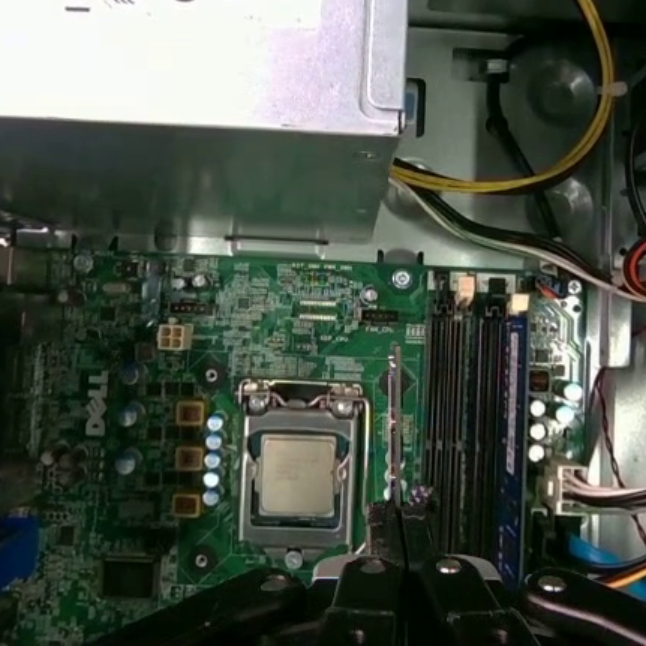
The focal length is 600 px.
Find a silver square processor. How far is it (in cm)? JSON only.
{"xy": [296, 465], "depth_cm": 23.7}
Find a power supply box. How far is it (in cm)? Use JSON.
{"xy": [126, 80], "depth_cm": 10.6}
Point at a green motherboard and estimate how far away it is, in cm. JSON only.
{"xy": [209, 397], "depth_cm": 24.3}
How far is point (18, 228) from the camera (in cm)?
24.4
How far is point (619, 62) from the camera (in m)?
0.26
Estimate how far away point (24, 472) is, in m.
0.24
